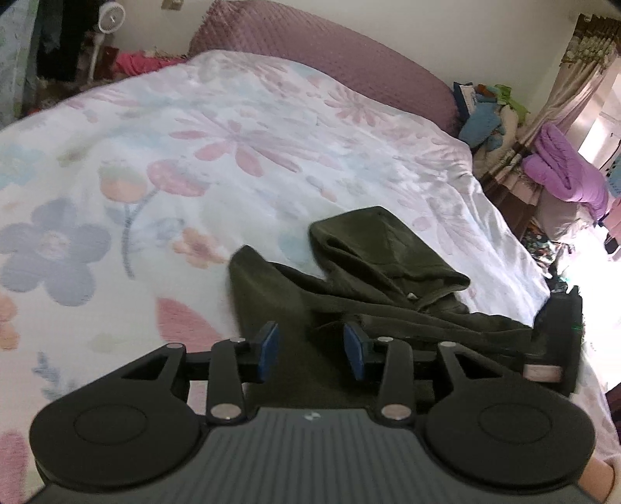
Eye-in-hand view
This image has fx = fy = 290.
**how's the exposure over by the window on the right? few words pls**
Very bright, blown out

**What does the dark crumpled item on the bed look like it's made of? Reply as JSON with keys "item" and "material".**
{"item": "dark crumpled item", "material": "fabric"}

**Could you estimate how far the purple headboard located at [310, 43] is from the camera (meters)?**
1.44

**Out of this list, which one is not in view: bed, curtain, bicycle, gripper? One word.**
Bicycle

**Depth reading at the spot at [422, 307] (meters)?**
0.43

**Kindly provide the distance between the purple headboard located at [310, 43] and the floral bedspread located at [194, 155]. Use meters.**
1.47

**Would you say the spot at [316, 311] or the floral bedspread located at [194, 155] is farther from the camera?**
floral bedspread located at [194, 155]

